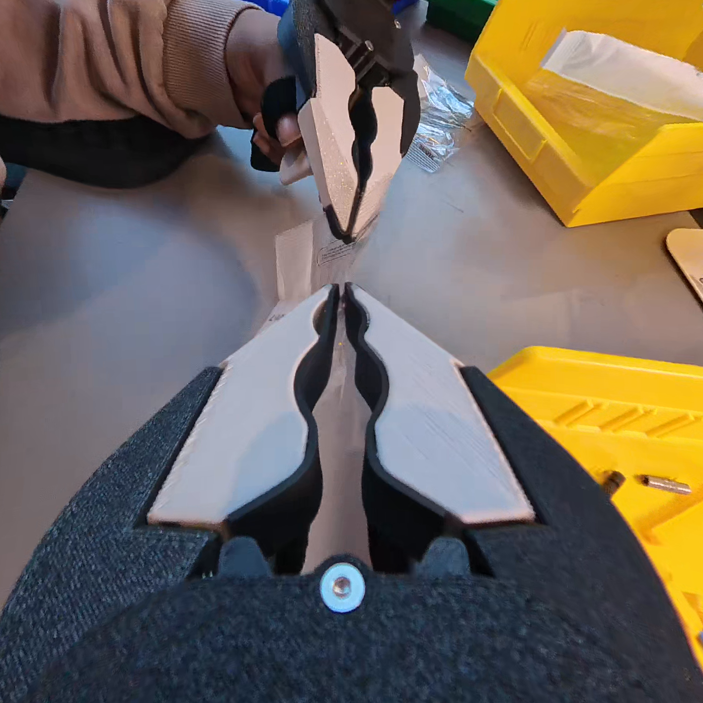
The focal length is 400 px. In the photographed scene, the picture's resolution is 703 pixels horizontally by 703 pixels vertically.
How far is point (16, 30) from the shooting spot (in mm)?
251

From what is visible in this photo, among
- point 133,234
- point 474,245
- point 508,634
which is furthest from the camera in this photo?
point 474,245

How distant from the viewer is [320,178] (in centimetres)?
18.6

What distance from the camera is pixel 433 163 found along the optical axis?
364 mm

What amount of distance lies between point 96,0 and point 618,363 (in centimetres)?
37.2

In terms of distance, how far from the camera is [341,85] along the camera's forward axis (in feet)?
0.631

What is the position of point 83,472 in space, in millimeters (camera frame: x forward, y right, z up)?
(204, -135, -59)

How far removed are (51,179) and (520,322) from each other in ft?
1.193

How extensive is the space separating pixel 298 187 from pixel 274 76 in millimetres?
94

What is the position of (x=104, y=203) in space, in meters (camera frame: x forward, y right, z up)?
(0.288, -0.183, 0.111)

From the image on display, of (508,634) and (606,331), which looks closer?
(508,634)

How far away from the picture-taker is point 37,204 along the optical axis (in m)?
0.278

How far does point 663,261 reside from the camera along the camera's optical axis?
34.1cm

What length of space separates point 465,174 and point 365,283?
169mm

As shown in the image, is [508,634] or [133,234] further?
[133,234]

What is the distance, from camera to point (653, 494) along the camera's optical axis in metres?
0.238

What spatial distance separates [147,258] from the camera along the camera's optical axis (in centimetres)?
27.1
